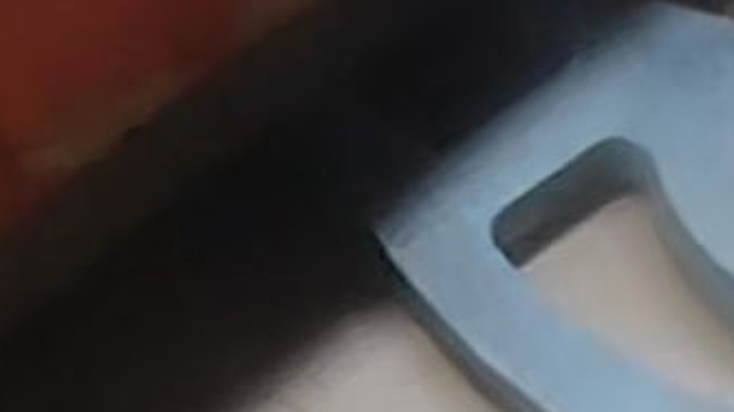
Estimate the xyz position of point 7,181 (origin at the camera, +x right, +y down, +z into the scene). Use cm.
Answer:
(-6.7, -0.4, 32.9)

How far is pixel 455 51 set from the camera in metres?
0.401

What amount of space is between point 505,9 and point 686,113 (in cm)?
4.8

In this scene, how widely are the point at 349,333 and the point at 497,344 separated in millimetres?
45

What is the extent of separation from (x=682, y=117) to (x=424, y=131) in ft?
0.192

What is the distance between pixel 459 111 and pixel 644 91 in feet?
0.139

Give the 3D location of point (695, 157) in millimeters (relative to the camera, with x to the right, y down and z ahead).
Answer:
(72, -11, 382)

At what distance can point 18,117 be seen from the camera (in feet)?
1.070

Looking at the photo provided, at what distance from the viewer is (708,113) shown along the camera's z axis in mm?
388

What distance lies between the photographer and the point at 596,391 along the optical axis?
0.355 m

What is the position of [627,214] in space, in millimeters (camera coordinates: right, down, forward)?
(61, 2, 406)

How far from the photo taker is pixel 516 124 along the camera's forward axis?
1.295 feet

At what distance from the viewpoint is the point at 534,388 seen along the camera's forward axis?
14.01 inches

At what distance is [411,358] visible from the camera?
388 mm

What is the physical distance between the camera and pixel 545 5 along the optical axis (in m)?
0.405

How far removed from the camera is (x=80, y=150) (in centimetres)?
33.5
